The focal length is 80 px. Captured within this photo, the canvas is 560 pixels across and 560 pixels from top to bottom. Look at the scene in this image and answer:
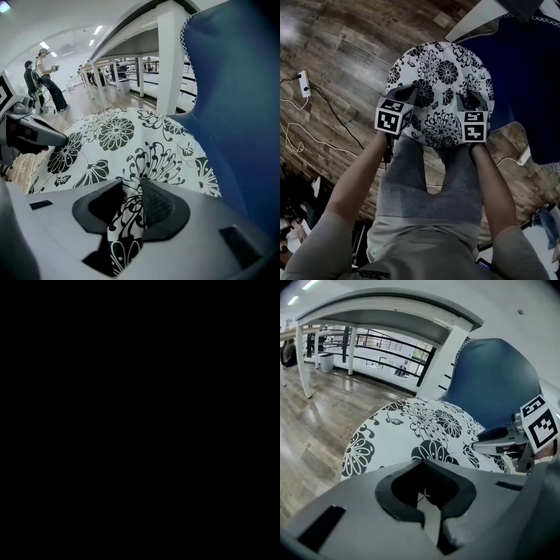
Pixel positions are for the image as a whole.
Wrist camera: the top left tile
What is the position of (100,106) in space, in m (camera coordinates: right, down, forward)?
(-0.693, -0.589, 1.298)

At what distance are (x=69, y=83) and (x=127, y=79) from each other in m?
5.764

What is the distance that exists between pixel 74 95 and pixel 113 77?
155.7 centimetres

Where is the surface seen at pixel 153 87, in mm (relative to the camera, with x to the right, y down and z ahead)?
(269, -988, 1413)

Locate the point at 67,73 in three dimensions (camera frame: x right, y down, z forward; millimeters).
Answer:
(-4753, -4519, 3315)

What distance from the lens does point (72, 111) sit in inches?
52.05

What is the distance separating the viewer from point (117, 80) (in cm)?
174.8

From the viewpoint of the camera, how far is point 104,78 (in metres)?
2.377

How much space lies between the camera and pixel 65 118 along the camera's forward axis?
1.155m

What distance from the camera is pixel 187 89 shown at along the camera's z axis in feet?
3.149

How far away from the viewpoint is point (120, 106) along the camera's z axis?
49.17 inches

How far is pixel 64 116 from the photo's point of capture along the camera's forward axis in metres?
1.240

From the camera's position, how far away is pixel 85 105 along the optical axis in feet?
4.678

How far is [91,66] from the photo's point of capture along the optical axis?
1.192 metres

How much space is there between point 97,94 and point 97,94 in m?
0.020
